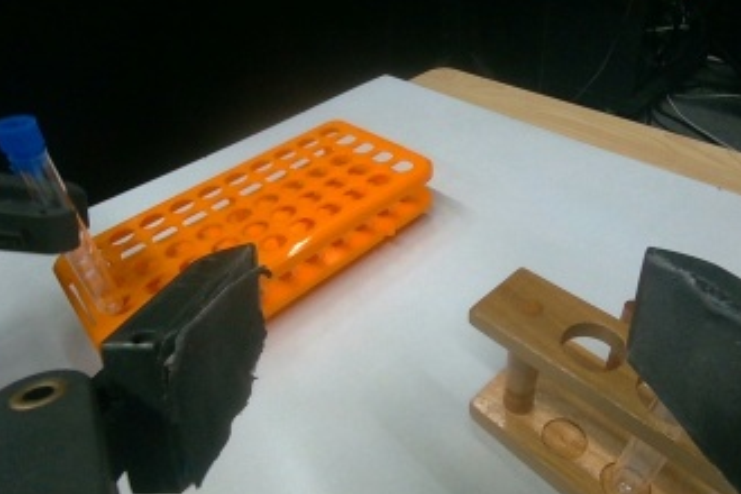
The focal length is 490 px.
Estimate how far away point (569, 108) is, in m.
0.533
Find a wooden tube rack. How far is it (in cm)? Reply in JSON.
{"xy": [564, 407], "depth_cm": 23.6}
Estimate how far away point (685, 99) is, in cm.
176.1
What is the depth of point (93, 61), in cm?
86.8
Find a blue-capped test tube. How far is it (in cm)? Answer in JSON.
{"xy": [14, 131], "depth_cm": 20.6}
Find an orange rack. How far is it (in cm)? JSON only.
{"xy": [326, 194], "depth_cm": 34.1}
